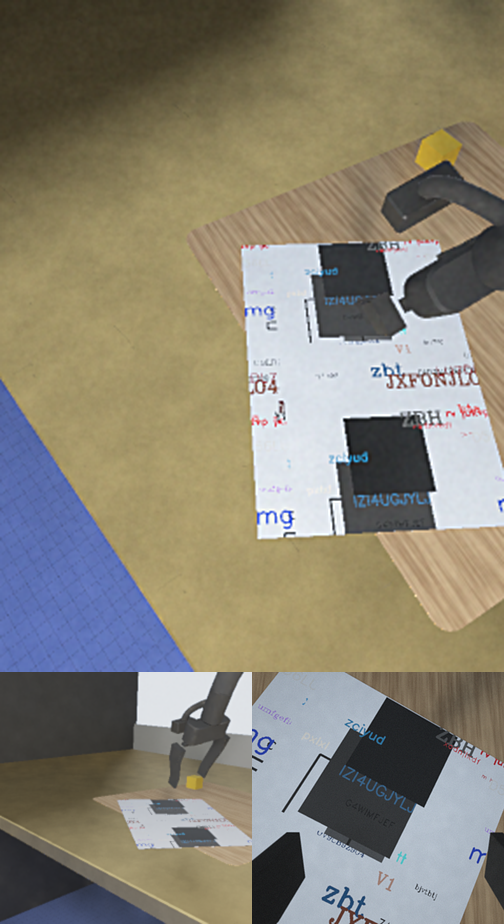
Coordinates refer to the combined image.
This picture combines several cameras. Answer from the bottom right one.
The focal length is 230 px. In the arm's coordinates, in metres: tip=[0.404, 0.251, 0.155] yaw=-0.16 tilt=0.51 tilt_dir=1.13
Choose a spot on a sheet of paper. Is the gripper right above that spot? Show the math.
Sheet of paper: pixel (363, 801)
Going straight down, the gripper lands at: (379, 850)
Error right in the image ≈ -0.013 m
Error up in the image ≈ 0.035 m
Image right, in the arm's axes = (cos(yaw), sin(yaw)) = (cos(-0.16), sin(-0.16)) = (0.987, -0.159)
Image up, in the arm's axes = (-sin(yaw), cos(yaw)) = (0.159, 0.987)
Move = error right * image right + error up * image up = -0.013 * (0.987, -0.159) + 0.035 * (0.159, 0.987) = (-0.007, 0.037) m
Target = tip + move = (0.404, 0.251) + (-0.007, 0.037) = (0.397, 0.288) m
Distance to move = sqrt((-0.007)^2 + 0.037^2) = 0.038 m
Lined up (within 0.02 m)? 0.038 >= 0.02, so no
